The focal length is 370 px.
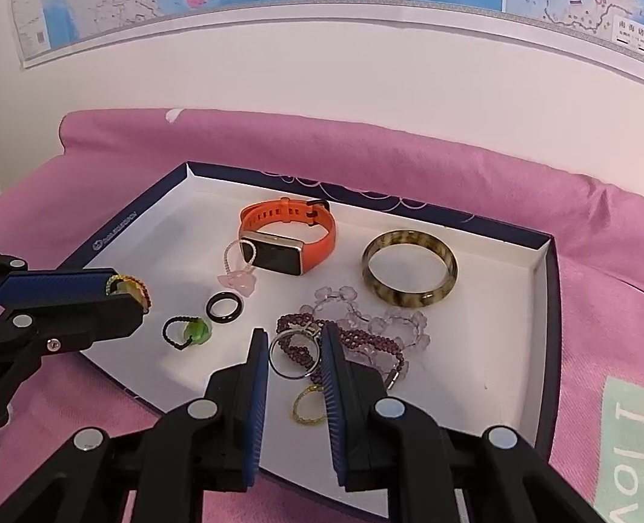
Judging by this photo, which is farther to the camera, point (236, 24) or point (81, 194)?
point (81, 194)

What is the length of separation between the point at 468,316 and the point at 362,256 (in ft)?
0.261

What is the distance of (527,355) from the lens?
182 millimetres

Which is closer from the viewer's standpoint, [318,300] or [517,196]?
[318,300]

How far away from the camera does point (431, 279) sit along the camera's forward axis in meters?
0.227

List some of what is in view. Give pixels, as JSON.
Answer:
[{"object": "silver ring", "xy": [291, 356]}, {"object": "green-stone ring", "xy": [188, 332]}]

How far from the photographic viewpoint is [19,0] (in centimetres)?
36.3

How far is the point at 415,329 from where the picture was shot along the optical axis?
0.197 m

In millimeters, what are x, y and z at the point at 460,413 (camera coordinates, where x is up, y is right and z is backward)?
(-75, 69, -164)

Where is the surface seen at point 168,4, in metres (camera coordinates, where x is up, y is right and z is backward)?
(0.273, -0.158, -0.299)

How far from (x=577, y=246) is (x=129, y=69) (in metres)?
0.526

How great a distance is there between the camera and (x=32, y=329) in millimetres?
88

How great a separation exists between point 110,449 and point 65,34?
601 mm

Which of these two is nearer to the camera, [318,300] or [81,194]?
[318,300]

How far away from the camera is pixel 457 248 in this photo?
240 mm

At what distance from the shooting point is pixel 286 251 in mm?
225

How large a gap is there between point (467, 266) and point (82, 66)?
0.562m

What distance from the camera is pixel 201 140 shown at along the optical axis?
37.0cm
